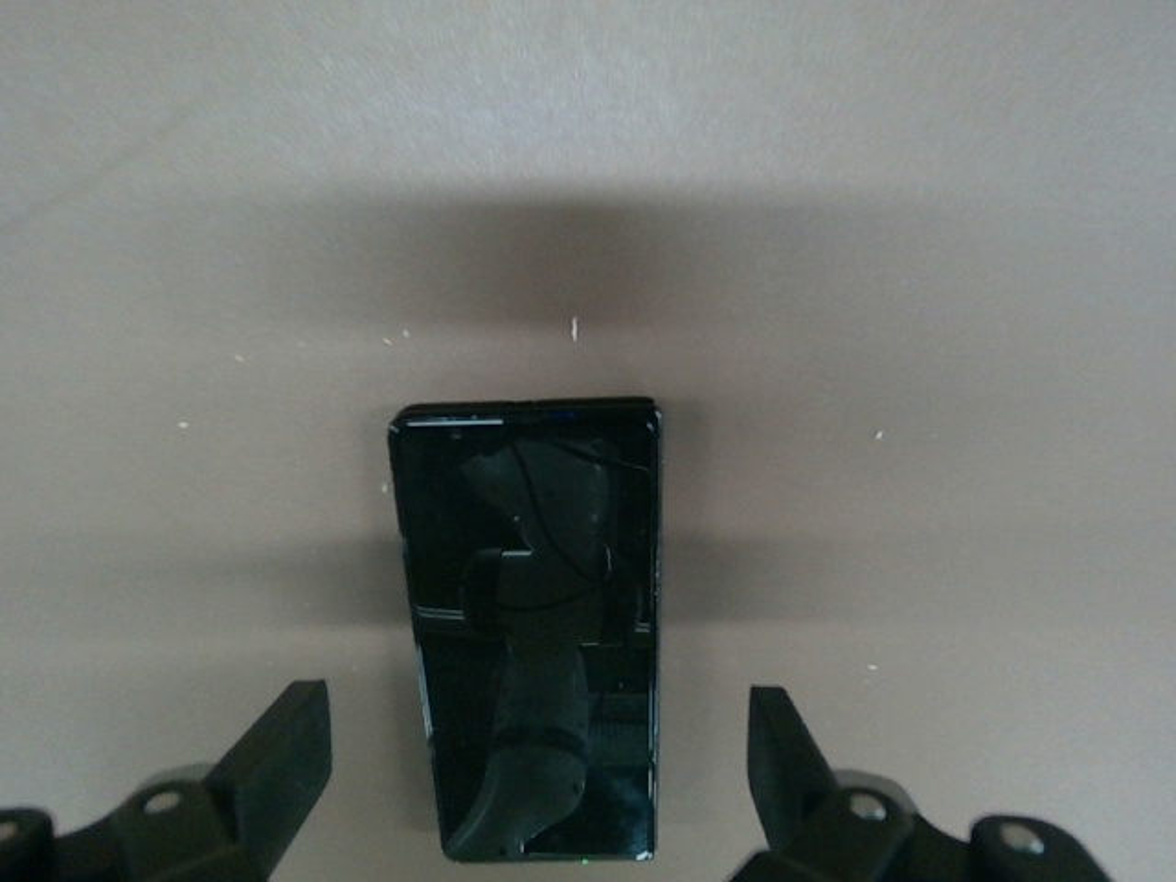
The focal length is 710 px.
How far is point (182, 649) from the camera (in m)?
0.216
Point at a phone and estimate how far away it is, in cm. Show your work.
Pixel: (528, 500)
Opposite edges: (414, 631), (659, 628)
Size in the image = √((659 − 414)² + (631 − 628)²) = 245 px
Actual size ≈ 7.0 cm
Depth = focal length × actual size ÷ size in the image = 710 × 7.0 ÷ 245 = 20.3 cm
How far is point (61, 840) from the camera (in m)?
0.105
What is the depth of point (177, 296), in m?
0.178
